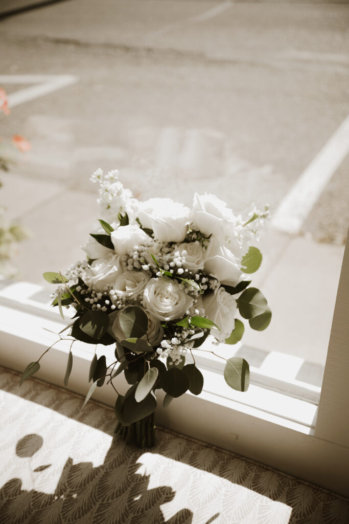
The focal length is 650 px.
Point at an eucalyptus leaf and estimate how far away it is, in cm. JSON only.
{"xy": [136, 407], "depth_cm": 97.0}
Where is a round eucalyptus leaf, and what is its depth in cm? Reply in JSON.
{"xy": [146, 384], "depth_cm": 93.3}
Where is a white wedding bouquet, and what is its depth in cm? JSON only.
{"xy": [161, 296], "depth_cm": 93.3}
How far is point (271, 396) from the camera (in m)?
1.178
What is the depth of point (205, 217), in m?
0.961
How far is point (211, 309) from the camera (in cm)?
97.0
